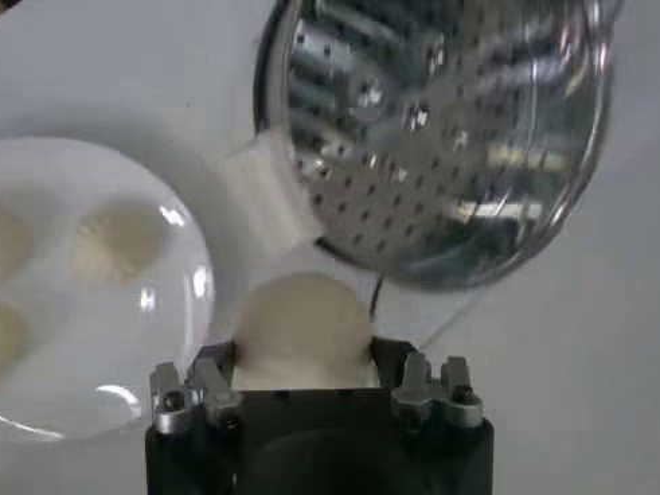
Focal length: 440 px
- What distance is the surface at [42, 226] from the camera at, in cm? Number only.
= 43
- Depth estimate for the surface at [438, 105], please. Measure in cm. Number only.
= 42
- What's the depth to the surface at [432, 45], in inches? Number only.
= 16
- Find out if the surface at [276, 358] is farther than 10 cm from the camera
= Yes
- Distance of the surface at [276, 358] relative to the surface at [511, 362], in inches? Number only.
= 23
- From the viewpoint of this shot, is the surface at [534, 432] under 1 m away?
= Yes
